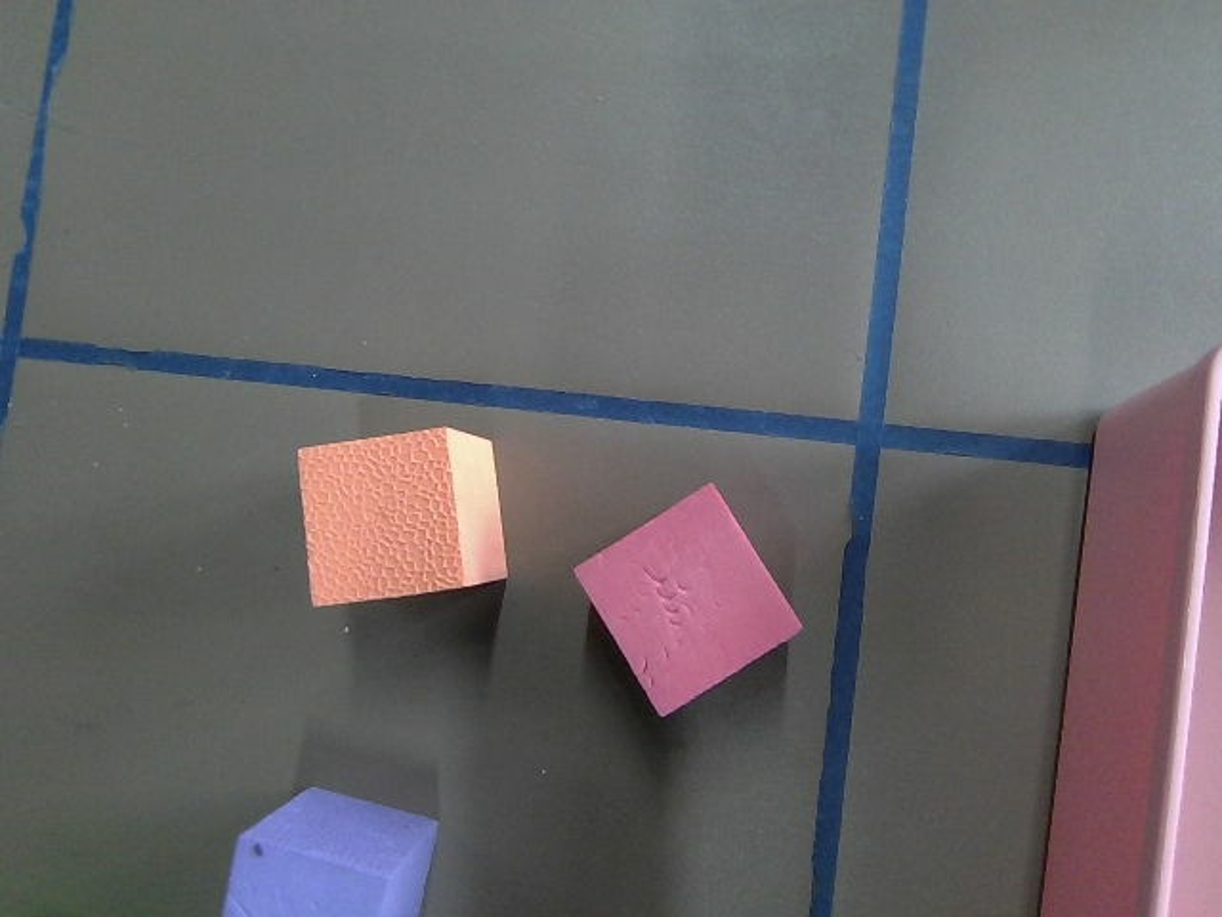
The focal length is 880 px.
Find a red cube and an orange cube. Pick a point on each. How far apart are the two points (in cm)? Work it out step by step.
Red cube: pixel (686, 597), depth ≈ 31.5 cm
Orange cube: pixel (401, 514), depth ≈ 32.8 cm
Gap across the image ≈ 10.8 cm
Depth gap = 32.8 - 31.5 = 1.3 cm
Total distance = sqrt(gap across the image^2 + depth gap^2) = sqrt(10.8^2 + 1.3^2) = 10.9 cm
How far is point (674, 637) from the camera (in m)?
0.314
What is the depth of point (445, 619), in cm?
38.4
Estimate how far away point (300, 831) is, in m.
0.345
